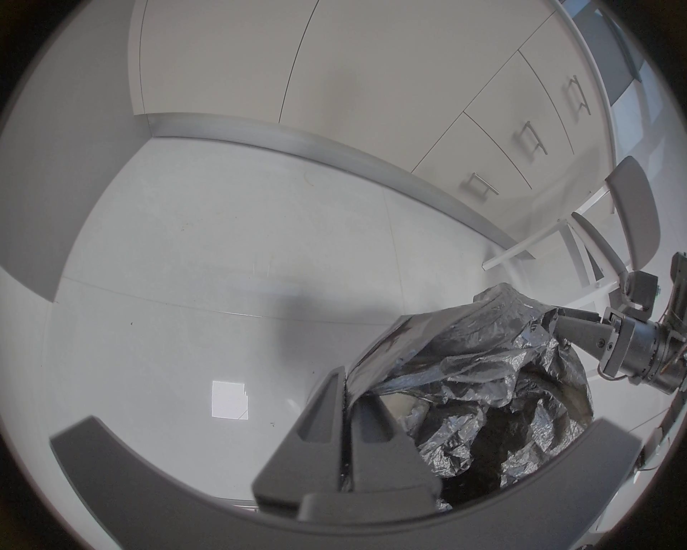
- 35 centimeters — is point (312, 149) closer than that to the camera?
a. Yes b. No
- b. No
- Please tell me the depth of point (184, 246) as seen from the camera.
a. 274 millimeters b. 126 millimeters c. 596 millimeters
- a. 274 millimeters
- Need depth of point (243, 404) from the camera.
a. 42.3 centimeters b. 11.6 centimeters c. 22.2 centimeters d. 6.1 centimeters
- c. 22.2 centimeters
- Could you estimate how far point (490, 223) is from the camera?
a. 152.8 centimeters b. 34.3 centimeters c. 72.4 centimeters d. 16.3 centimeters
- c. 72.4 centimeters
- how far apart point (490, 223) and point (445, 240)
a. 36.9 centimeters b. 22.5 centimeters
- a. 36.9 centimeters
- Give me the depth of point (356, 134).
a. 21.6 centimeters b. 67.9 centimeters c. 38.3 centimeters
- c. 38.3 centimeters
